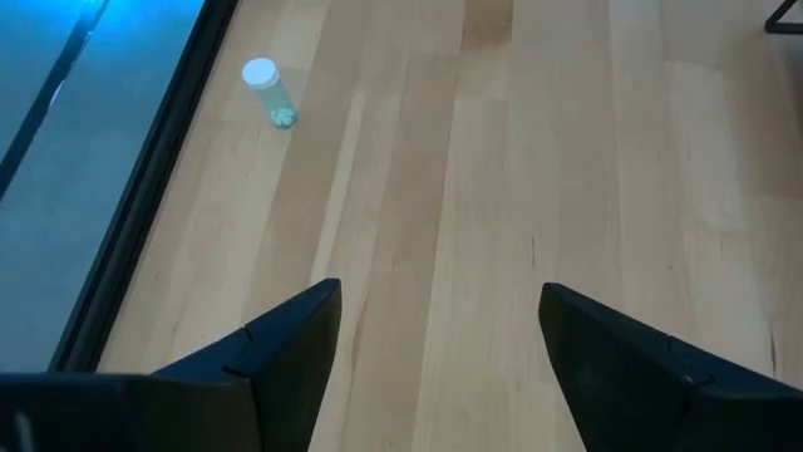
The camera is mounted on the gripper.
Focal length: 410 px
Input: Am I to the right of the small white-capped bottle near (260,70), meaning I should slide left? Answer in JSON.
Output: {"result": true}
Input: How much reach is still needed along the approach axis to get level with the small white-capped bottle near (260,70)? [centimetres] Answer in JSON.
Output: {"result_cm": 24.4}
